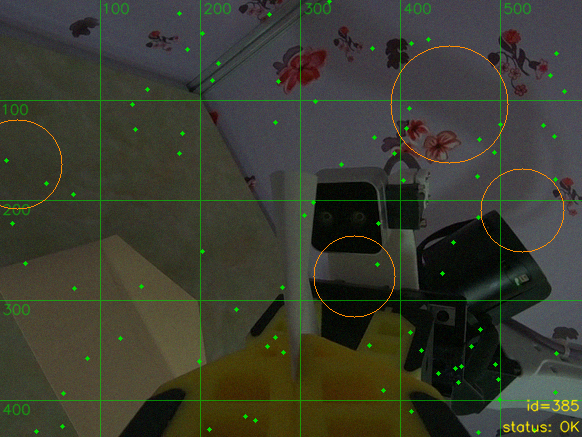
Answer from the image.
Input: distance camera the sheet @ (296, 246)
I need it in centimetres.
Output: Looks like 8.1 centimeters.
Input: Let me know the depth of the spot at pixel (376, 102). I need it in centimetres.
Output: It's about 71.8 centimeters away.
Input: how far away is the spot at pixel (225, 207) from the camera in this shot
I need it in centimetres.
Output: Close to 65.3 centimeters.
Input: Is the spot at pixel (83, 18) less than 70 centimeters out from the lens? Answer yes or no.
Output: yes
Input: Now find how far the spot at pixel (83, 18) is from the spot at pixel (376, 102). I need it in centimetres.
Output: Roughly 51.4 centimeters.
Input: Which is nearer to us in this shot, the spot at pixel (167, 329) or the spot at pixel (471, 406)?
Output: The spot at pixel (471, 406) is closer.
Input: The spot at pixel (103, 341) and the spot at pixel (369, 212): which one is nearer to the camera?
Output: The spot at pixel (369, 212) is the nearer one.
